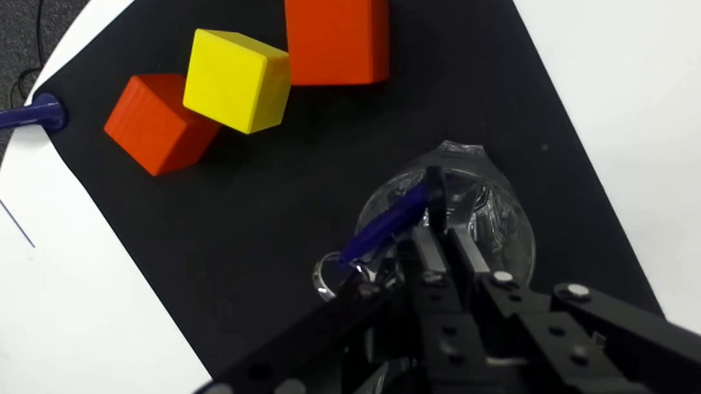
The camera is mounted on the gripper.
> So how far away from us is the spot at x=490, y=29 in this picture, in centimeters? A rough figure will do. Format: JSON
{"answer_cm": 27}
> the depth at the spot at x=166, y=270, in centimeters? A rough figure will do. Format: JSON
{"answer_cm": 40}
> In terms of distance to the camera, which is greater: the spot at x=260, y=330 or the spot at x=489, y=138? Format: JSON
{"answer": "spot at x=260, y=330"}
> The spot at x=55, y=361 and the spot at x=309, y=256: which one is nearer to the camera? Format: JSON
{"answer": "spot at x=309, y=256"}
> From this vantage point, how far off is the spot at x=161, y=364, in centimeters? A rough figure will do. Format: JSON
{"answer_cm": 44}
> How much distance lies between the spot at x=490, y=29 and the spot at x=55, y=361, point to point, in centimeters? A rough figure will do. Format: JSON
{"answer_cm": 54}
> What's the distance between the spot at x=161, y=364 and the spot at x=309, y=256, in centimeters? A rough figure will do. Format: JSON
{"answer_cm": 21}
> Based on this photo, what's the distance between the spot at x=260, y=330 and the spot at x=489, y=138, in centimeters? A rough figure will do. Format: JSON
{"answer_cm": 25}
